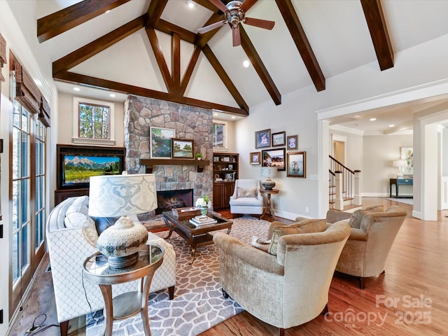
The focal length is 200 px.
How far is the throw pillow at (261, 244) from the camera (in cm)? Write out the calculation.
Endpoints: (251, 241), (270, 246)
True span ~ 17.3 cm
Span in pixels = sqrt((270 - 251)**2 + (246 - 241)**2) = 20 px
Depth = focal length * true span / span in pixels = 200 * 17.3 / 20 = 173.0 cm
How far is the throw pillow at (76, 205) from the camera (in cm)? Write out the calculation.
Endpoints: (65, 213), (87, 213)
True span ~ 24.0 cm
Span in pixels = 87 - 65 = 22 px
Depth = focal length * true span / span in pixels = 200 * 24.0 / 22 = 218.2 cm
